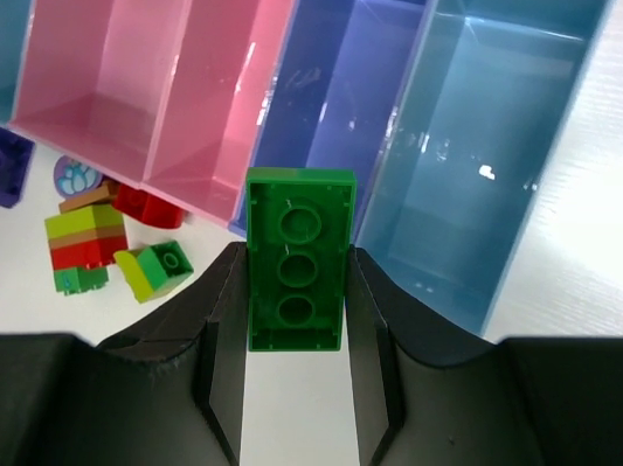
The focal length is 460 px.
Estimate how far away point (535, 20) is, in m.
0.251
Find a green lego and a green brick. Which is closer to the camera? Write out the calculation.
Green lego: at (300, 209), depth: about 13.3 cm
Green brick: at (165, 264), depth: about 36.2 cm
Depths: 13.3 < 36.2
Answer: green lego
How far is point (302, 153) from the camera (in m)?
0.315
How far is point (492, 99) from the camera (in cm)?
27.1
